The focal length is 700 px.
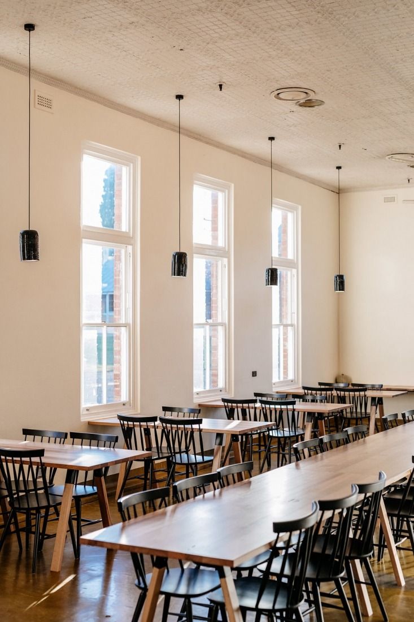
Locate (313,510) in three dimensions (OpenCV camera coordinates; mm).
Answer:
(438, 824, 2869)

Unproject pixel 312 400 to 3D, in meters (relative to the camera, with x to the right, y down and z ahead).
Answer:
(1.22, 1.04, 8.06)

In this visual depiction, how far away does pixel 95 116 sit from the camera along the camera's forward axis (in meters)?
6.55

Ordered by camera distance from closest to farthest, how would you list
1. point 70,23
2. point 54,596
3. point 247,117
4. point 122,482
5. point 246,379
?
point 54,596, point 70,23, point 122,482, point 247,117, point 246,379

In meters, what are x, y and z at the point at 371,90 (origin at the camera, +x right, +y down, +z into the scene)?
(1.52, -2.03, 6.43)

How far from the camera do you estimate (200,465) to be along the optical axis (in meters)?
7.60

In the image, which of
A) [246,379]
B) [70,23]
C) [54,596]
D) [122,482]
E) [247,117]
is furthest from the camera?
[246,379]

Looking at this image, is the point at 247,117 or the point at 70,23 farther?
the point at 247,117

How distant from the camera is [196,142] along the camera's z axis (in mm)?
7938

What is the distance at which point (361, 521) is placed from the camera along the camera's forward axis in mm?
4117

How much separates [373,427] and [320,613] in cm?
545

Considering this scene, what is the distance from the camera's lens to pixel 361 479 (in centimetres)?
374

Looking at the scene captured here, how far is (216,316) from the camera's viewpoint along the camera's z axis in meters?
8.50

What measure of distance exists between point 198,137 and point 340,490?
17.6 ft

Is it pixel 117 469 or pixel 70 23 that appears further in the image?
pixel 117 469

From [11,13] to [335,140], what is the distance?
4499mm

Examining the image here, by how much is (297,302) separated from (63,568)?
21.2ft

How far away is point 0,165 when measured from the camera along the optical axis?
18.2 ft

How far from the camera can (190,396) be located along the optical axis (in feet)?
25.4

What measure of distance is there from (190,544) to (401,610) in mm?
1682

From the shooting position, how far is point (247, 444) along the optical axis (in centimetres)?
832

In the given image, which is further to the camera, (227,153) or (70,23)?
(227,153)

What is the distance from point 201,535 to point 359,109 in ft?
17.7
